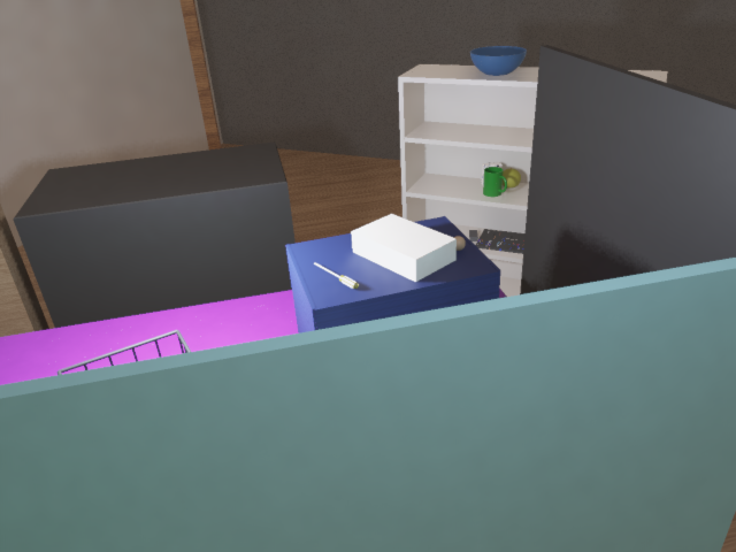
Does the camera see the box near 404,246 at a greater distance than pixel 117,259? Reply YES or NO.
NO
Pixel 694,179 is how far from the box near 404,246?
0.5 meters
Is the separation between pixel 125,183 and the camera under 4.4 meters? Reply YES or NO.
YES
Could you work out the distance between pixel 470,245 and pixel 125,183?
1.4 meters
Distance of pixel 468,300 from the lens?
1.1 meters
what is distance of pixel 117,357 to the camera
1.4 meters
